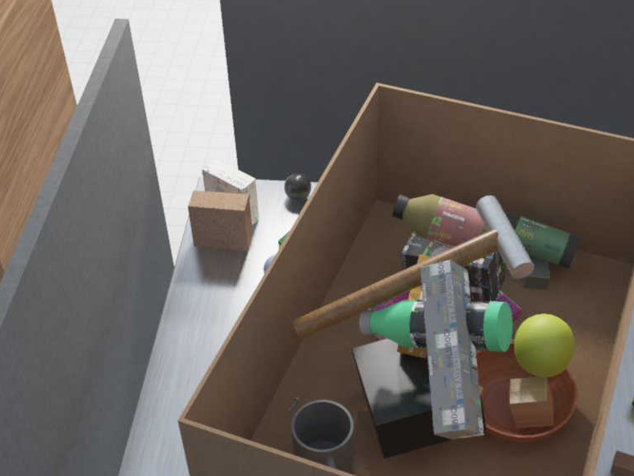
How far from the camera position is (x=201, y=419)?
1.058 metres

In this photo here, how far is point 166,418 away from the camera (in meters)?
1.272

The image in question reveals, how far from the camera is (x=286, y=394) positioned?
4.234ft

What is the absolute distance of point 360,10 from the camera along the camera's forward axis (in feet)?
5.661

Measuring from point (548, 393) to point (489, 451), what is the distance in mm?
101

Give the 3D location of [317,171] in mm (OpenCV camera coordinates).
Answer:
(1, -132, 2000)

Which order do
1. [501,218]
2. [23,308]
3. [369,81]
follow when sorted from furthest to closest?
[369,81] > [501,218] > [23,308]

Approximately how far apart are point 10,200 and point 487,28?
119.8 cm

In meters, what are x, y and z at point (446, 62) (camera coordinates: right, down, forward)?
(0.231, -0.312, 1.785)

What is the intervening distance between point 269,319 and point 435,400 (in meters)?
0.236

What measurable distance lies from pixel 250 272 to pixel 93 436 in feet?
1.032

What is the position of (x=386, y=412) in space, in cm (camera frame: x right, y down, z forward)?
(8.0, 20.0, 114.9)

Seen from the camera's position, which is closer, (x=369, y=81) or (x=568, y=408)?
(x=568, y=408)

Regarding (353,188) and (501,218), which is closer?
(501,218)

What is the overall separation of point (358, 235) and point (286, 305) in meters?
0.280

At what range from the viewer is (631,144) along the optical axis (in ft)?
4.258

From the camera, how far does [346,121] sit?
74.90 inches

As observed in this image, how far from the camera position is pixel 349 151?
133.7cm

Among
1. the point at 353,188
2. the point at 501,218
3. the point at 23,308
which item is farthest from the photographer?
the point at 353,188

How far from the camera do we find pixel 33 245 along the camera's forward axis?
3.597ft

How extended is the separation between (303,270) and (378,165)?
11.37 inches

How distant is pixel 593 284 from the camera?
4.626 feet
